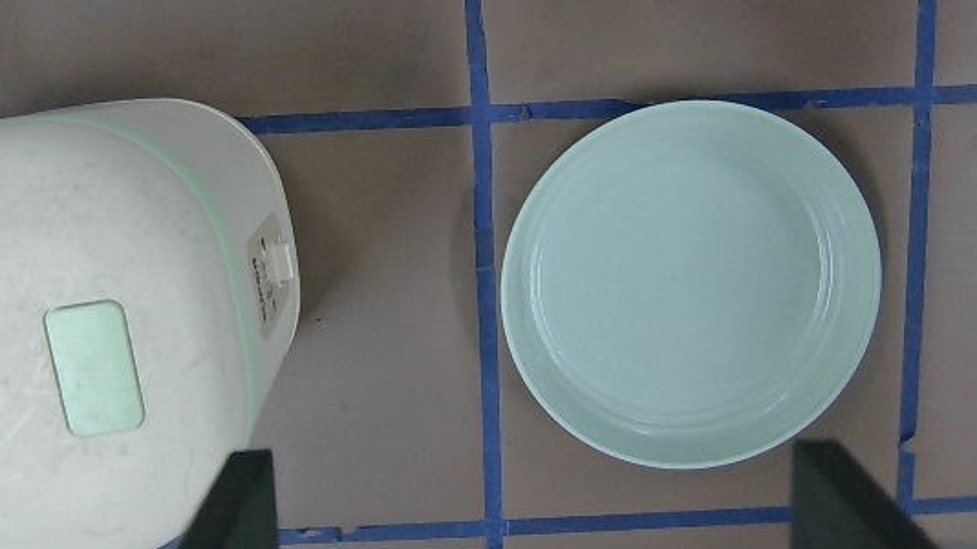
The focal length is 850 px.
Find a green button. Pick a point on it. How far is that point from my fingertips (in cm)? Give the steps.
Where the fingertips would meet: at (529, 467), depth ≈ 16.0 cm
Green button: at (88, 337), depth ≈ 27.7 cm
Forward = object depth − fingertip depth = 27.7 − 16.0 = 11.7 cm
Right of the fingertips ≈ -13.7 cm
Down from the fingertips ≈ 0.2 cm
Straight-line distance = √(forward² + right² + down²) = √(11.7² + (-13.7)² + 0.2²) = 18.0 cm
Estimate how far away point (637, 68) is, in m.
0.453
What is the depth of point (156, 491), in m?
0.289
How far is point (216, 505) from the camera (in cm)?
12.6
